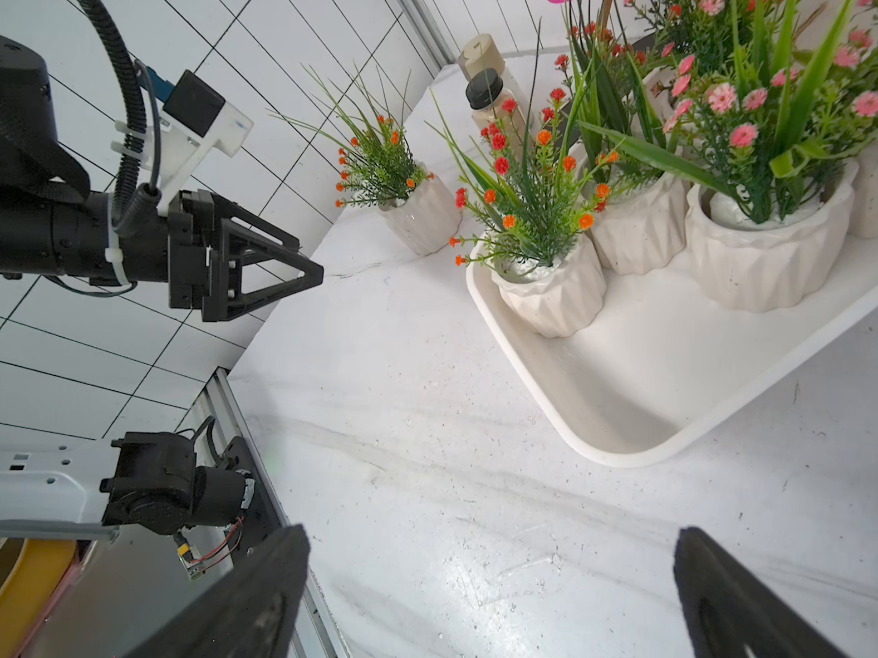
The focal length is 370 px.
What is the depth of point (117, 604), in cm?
54.6
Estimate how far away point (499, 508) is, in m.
0.322
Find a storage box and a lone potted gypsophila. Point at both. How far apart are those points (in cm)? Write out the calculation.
Storage box: pixel (605, 456), depth ≈ 22.5 cm
Lone potted gypsophila: pixel (417, 207), depth ≈ 46.1 cm
Gap across the image ≈ 26.6 cm
Depth gap = 46.1 − 22.5 = 23.6 cm
Straight-line distance = √(gap across the image² + depth gap²) = √(26.6² + 23.6²) = 35.6 cm
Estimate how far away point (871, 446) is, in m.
0.223
